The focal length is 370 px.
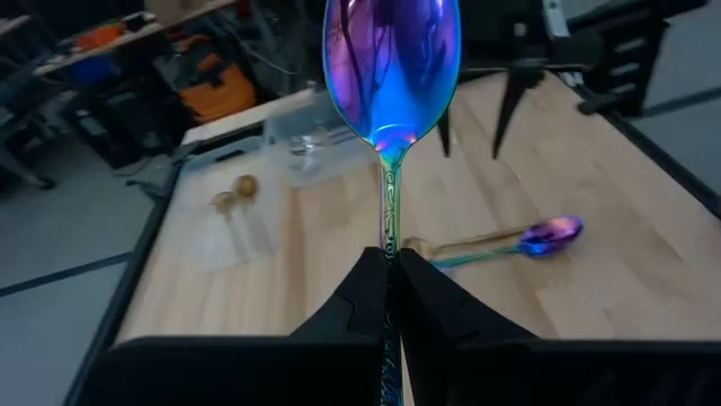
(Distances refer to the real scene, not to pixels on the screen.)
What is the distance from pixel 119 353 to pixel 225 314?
473 mm

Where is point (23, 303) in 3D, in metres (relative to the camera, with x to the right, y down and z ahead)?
(-1.886, 0.540, 2.005)

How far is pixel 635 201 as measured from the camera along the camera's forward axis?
1.330 ft

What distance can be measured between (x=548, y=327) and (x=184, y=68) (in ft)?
9.21

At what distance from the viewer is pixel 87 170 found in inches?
117.49

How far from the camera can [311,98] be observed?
0.71 meters

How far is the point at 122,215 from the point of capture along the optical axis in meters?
2.34

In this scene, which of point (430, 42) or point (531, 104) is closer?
point (430, 42)

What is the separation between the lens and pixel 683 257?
349mm

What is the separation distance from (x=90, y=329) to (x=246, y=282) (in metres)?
1.74

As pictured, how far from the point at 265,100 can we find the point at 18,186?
240.2 centimetres

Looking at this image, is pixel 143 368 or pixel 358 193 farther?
pixel 358 193

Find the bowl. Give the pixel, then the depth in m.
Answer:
[392, 68], 0.108 m

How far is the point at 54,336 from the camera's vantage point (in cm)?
175.6

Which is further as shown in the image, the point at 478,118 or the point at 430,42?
the point at 478,118

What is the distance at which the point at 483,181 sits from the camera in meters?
0.49

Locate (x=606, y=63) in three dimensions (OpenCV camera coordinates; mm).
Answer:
(449, -263, 664)

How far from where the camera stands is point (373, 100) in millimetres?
111
